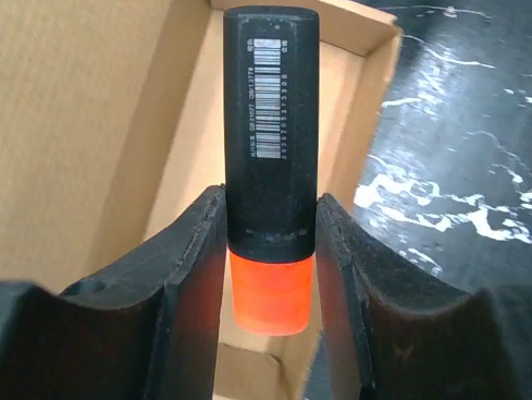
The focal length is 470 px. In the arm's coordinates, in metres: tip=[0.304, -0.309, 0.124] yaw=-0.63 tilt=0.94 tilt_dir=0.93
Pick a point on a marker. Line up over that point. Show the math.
Marker: pixel (269, 32)
Spot straight below the gripper: (271, 198)
Offset right in the image ≈ -0.001 m
Offset up in the image ≈ 0.042 m
Image right, in the arm's axes = (cos(yaw), sin(yaw)) = (cos(-0.63), sin(-0.63)) = (0.808, -0.589)
Image up, in the arm's axes = (-sin(yaw), cos(yaw)) = (0.589, 0.808)
Move = offset right × image right + offset up × image up = -0.001 × (0.808, -0.589) + 0.042 × (0.589, 0.808) = (0.024, 0.035) m
Goal = tip + move = (0.304, -0.309) + (0.024, 0.035) = (0.328, -0.274) m
Distance to move = √(0.024² + 0.035²) = 0.042 m
Lined up before moving (within 0.02 m)? 0.042 ≥ 0.02, so no
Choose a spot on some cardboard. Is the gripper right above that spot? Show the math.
Cardboard: pixel (26, 95)
Spot straight below the gripper: (271, 198)
Offset right in the image ≈ -0.085 m
Offset up in the image ≈ 0.035 m
Image right, in the arm's axes = (cos(yaw), sin(yaw)) = (cos(-0.63), sin(-0.63)) = (0.808, -0.589)
Image up, in the arm's axes = (-sin(yaw), cos(yaw)) = (0.589, 0.808)
Move = offset right × image right + offset up × image up = -0.085 × (0.808, -0.589) + 0.035 × (0.589, 0.808) = (-0.048, 0.078) m
Goal = tip + move = (0.304, -0.309) + (-0.048, 0.078) = (0.256, -0.231) m
Distance to move = √((-0.048)² + 0.078²) = 0.092 m
Lined up (within 0.02 m)? 0.092 ≥ 0.02, so no
